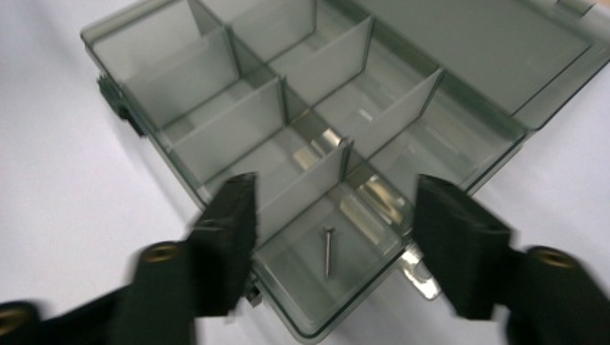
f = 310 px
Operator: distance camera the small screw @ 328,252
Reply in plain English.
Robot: The estimated depth of the small screw @ 328,252 from the camera is 15.5 cm.
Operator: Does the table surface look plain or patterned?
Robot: Plain, with no pattern
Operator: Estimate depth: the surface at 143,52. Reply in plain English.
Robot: The estimated depth of the surface at 143,52 from the camera is 19.3 cm.
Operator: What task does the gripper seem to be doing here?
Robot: Picking or placing small hardware
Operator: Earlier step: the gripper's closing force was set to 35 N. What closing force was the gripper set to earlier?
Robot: The gripper's closing force was set to 35 N.
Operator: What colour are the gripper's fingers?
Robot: The gripper's fingers are black.
